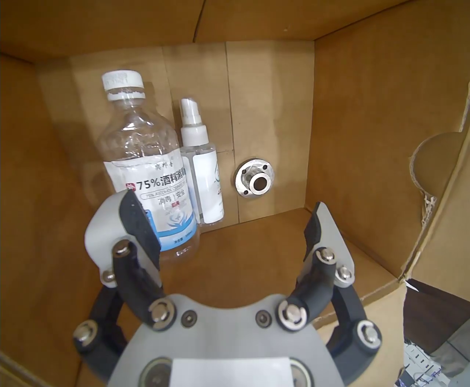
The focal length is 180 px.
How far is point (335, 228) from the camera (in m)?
0.098
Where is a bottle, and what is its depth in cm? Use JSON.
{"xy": [139, 148], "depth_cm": 13.9}
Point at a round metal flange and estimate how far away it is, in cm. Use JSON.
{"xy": [255, 175], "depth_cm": 21.4}
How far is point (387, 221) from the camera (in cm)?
16.1
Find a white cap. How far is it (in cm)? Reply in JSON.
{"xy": [193, 131], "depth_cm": 17.1}
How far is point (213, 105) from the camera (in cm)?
19.1
